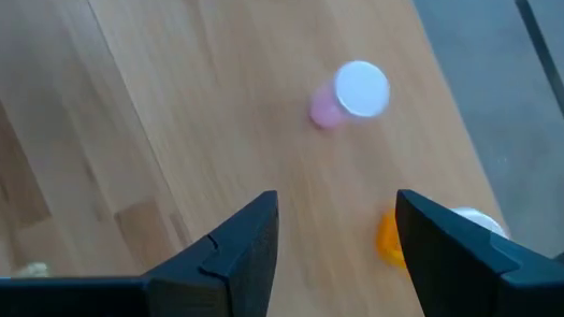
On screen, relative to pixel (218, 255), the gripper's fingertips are higher.
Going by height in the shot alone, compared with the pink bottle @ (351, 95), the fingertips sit lower.
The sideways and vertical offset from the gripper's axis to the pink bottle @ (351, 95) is 0.3 in to the right and 0.8 in up.
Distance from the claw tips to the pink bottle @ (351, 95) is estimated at 2.6 in.
